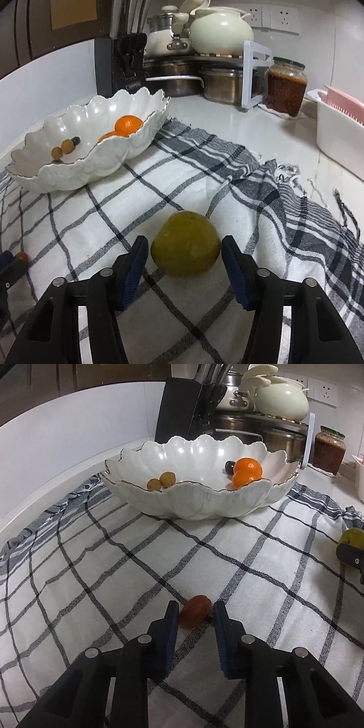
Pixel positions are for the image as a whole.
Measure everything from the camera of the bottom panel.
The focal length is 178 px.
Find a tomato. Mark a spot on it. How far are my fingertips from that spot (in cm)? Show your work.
Where the fingertips would meet: pixel (195, 607), depth ≈ 13.1 cm
Tomato: pixel (195, 614), depth ≈ 12.3 cm
Forward = object depth - fingertip depth = 12.3 - 13.1 = -0.8 cm
Right of the fingertips ≈ 0.0 cm
Down from the fingertips ≈ 0.4 cm
Total distance = √(forward² + right² + down²) = √((-0.8)² + 0.0² + 0.4²) = 0.9 cm
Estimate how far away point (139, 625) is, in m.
0.128
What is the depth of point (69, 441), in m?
0.248
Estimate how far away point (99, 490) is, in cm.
29.6
